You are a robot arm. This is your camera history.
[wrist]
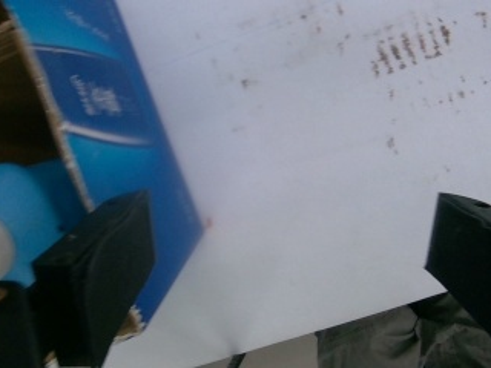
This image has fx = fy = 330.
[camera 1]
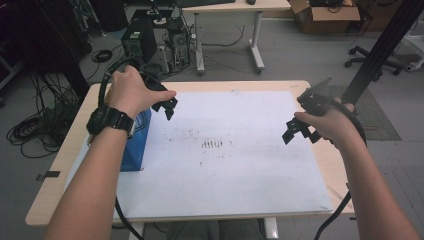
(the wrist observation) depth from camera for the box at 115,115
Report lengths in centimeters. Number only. 21.4
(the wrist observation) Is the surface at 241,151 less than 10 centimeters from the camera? no
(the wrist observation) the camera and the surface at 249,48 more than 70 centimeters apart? no
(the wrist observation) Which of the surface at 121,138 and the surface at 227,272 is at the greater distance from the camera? surface at 227,272
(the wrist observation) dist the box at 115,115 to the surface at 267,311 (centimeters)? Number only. 24.0
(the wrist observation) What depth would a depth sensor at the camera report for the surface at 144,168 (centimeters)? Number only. 23.5
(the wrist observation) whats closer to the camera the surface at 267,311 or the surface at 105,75 surface at 105,75
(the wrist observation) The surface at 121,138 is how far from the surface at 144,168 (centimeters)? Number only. 3.0
